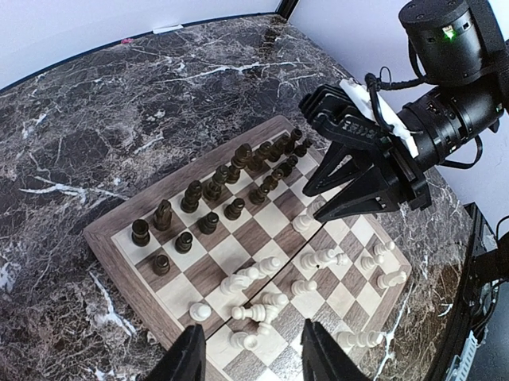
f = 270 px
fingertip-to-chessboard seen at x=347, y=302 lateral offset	10.6 cm right
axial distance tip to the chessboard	13.5 cm
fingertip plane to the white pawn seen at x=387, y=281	15.2 cm
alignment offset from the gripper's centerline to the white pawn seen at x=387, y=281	16.1 cm right and 12.3 cm down
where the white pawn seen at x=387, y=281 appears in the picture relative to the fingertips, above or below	above
